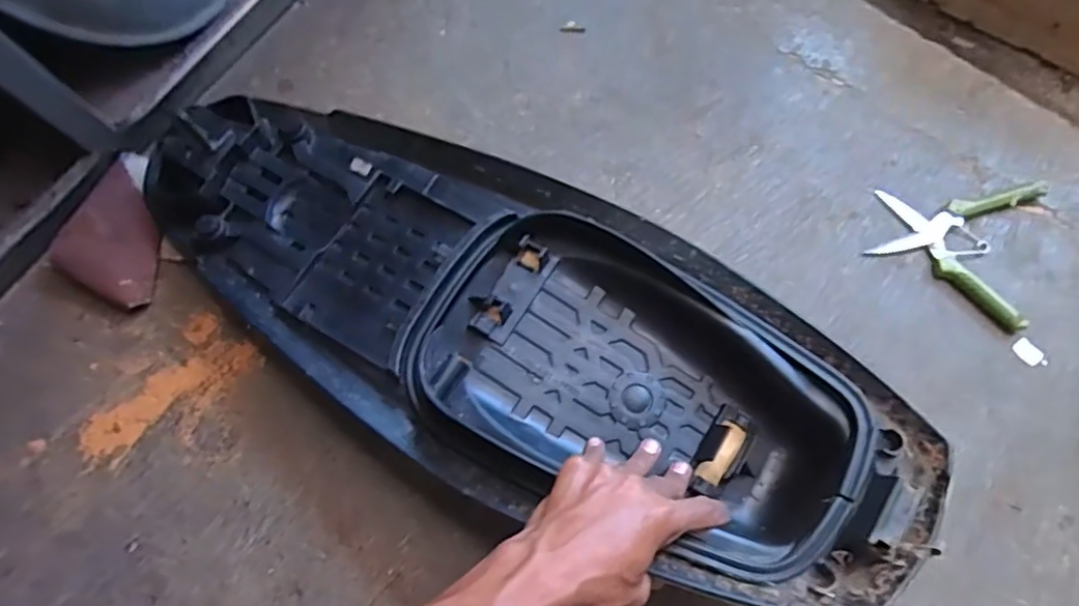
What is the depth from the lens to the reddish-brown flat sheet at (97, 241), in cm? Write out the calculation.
Opposite edges: (124, 152), (125, 310)
Physical span across the line of sight ~ 15.4 cm
Span in the image = sqrt((125 - 124)**2 + (310 - 152)**2) = 158 px
Focal length ~ 640 px
Distance = focal length * physical span / span in the image = 640 * 15.4 / 158 = 62.4 cm
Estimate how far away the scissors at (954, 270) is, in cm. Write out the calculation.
Opposite edges: (873, 193), (1045, 192)
Physical span across the line of sight ~ 16.6 cm
Span in the image = sqrt((1045 - 873)**2 + (193 - 192)**2) = 172 px
Distance = focal length * physical span / span in the image = 640 * 16.6 / 172 = 61.8 cm
